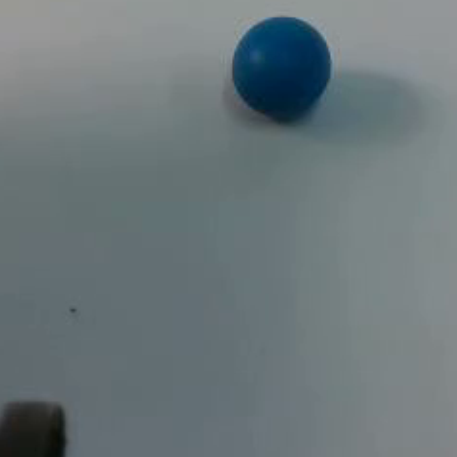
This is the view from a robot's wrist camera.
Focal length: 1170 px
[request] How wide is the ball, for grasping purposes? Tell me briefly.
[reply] A grasp on the ball requires a jaw opening of about 0.043 m.
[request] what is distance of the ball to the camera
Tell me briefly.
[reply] The camera sees the ball at a depth of 0.496 m.
